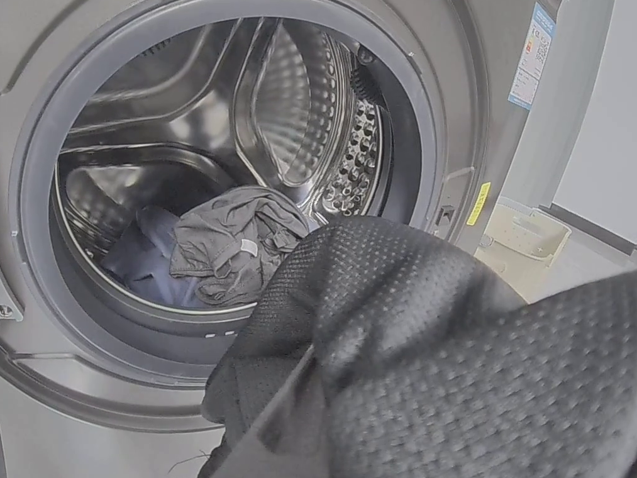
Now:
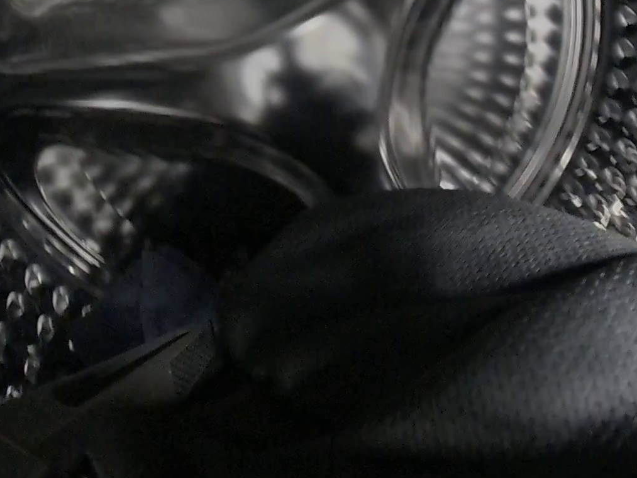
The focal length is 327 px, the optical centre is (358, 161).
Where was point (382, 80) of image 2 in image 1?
[231, 118]
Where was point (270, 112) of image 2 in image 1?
[186, 138]
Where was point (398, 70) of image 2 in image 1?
[237, 112]
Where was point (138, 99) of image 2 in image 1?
[130, 141]
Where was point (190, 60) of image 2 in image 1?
[153, 122]
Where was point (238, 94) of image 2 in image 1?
[174, 132]
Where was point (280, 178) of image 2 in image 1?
[196, 165]
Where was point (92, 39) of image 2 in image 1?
[105, 117]
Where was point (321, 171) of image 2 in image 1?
[212, 159]
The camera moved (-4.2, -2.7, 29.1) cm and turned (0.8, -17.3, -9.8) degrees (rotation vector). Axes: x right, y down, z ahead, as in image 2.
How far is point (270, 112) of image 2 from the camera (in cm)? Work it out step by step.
Match in image 1: (186, 138)
Lens distortion: too large to triangulate
Depth by eye ≈ 17.7 cm
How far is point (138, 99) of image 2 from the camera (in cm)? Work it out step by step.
Match in image 1: (130, 141)
Lens distortion: too large to triangulate
Depth by eye ≈ 16.5 cm
